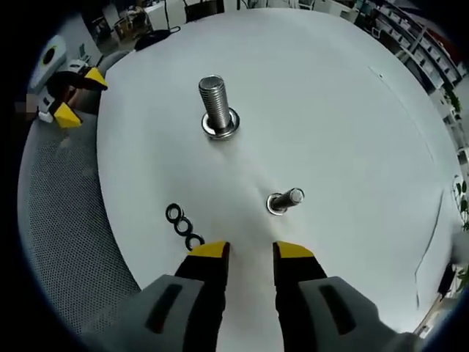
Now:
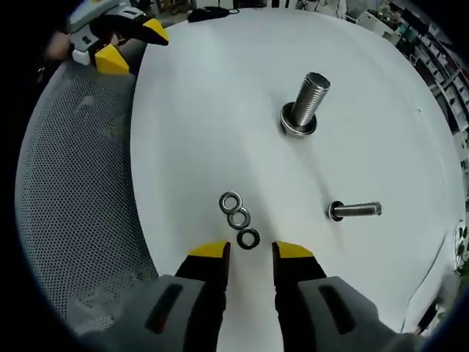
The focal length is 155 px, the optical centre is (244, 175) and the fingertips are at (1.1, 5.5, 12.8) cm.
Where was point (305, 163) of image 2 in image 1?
[234, 161]
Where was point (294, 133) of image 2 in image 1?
[218, 137]
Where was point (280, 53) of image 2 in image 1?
[213, 61]
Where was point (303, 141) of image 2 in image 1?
[230, 141]
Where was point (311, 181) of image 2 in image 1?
[243, 178]
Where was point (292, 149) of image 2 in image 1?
[220, 152]
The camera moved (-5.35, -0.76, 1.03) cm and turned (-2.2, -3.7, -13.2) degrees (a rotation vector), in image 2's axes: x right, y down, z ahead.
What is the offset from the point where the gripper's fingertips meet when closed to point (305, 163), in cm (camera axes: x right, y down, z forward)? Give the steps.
In image 1: (234, 161)
Lens distortion: small
With the camera's turn undone = (234, 161) rotated by (2.2, 3.7, 13.2) degrees = (248, 154)
Parallax in x = 248 - 305 = -57 px
Pixels from centre = 248 - 244 = 4 px
Depth = (focal length * move right - pixels from centre * move ahead) / parallax = (155 * (-5.35) - 4 * 1.03) / (-57) = (-829.25 - 4.12) / (-57) = -833.37 / (-57) = 14.6 cm
Right of the camera: about 6.1 cm
Down from the camera: about -1.2 cm
From the fingertips = (right, down, depth) - fingertips = (6.1, -1.2, 14.6) - (1.1, 5.5, 12.8) = (5.0, -6.7, 1.8) cm
Between the fingers? no
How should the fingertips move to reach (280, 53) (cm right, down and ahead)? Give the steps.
In image 1: (213, 61)
Lens distortion: too large to triangulate
Depth by eye: about 18.1 cm
Right of the camera: about 5.6 cm
Down from the camera: about -19.0 cm
From the fingertips = (right, down, depth) - fingertips = (5.6, -19.0, 18.1) - (1.1, 5.5, 12.8) = (4.5, -24.5, 5.3) cm
Between the fingers? no
